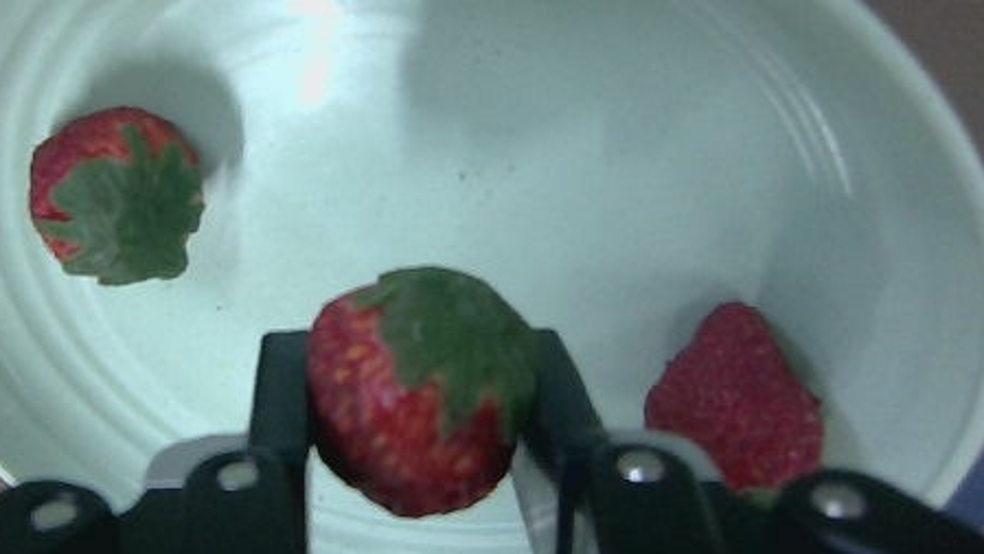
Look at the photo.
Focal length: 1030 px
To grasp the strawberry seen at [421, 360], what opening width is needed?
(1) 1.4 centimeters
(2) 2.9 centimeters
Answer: 2
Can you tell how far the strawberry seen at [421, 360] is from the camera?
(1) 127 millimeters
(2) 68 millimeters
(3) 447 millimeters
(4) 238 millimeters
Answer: 1
